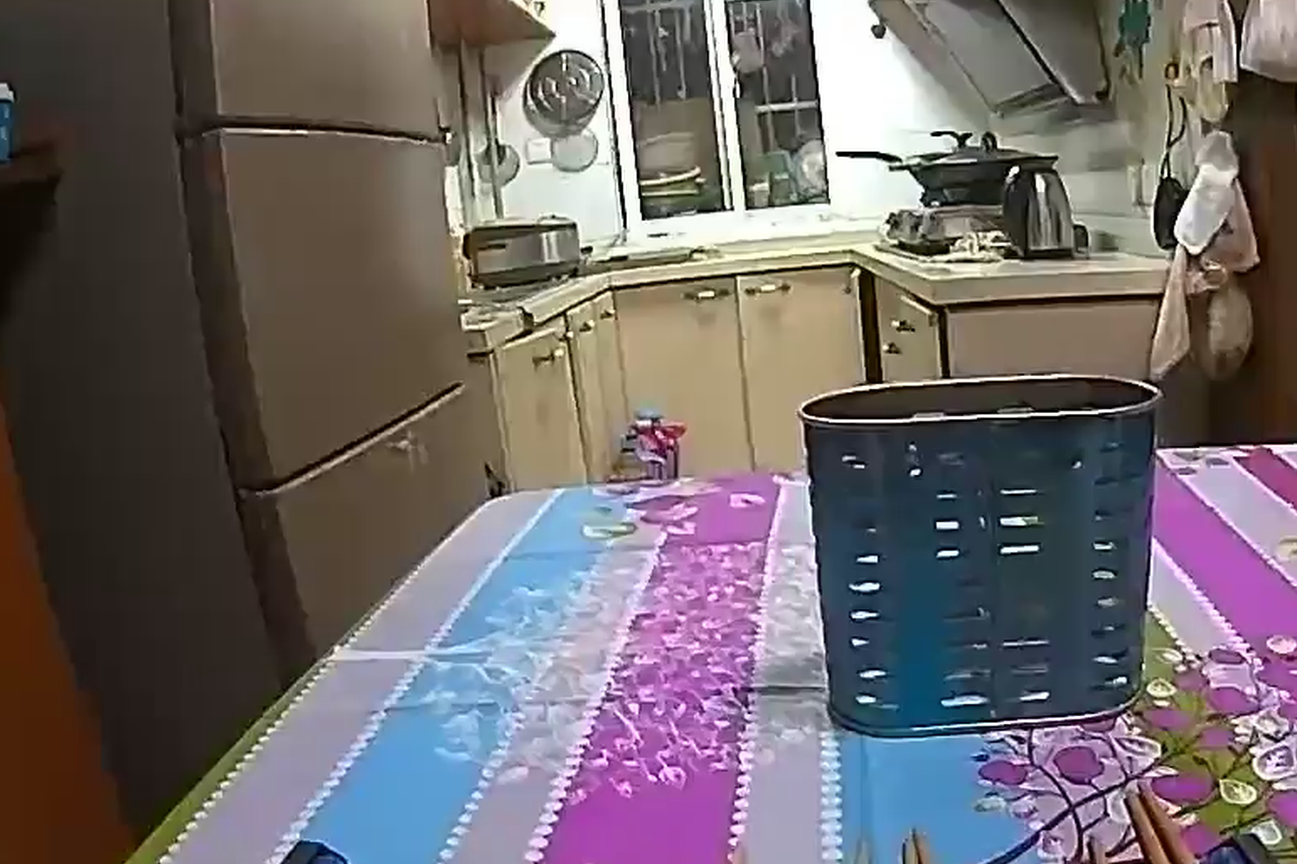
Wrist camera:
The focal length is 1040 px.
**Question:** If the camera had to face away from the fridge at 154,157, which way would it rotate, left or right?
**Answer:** Right.

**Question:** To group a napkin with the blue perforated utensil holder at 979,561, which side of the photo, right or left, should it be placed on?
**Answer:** Right.

